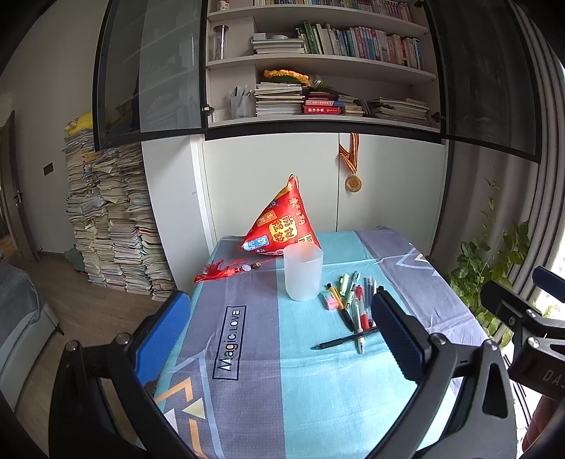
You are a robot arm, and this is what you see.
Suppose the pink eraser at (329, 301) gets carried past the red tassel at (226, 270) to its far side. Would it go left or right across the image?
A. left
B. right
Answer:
A. left
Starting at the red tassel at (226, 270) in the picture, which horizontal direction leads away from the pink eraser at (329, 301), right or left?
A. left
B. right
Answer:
A. left
